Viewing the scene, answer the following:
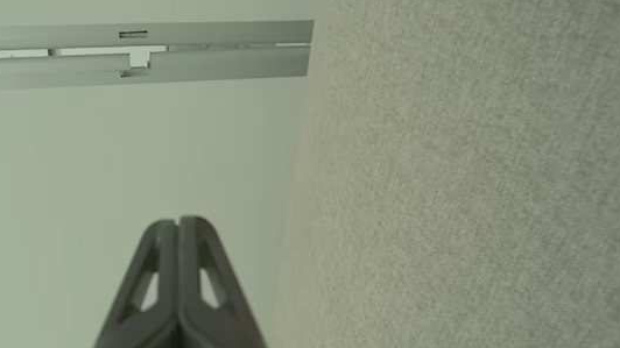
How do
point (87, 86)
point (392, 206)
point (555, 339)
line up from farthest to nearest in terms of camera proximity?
point (87, 86) → point (392, 206) → point (555, 339)

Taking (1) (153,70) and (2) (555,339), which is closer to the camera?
(2) (555,339)

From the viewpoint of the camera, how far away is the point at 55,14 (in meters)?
0.561

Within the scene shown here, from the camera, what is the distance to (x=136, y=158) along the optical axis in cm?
67.6

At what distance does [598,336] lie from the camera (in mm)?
179

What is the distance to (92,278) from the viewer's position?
0.744 meters

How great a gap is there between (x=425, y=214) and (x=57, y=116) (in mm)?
494

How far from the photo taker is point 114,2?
1.899ft

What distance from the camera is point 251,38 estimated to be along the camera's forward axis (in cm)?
65.2

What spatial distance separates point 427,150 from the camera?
252 mm

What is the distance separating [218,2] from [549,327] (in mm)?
510

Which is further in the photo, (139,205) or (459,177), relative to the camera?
(139,205)

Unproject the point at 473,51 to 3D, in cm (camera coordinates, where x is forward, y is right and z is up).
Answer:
(22.2, 5.5, 4.2)

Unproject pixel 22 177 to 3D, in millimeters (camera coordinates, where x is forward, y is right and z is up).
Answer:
(633, -340, -4)

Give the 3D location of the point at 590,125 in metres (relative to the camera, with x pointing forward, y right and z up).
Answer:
(0.178, 0.073, 0.013)

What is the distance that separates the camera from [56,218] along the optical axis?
0.677m

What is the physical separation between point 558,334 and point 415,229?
81mm

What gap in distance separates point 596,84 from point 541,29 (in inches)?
1.06

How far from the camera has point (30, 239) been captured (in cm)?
68.0

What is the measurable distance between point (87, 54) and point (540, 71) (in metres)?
0.514

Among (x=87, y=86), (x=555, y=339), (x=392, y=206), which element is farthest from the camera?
(x=87, y=86)

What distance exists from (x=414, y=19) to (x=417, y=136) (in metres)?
0.049
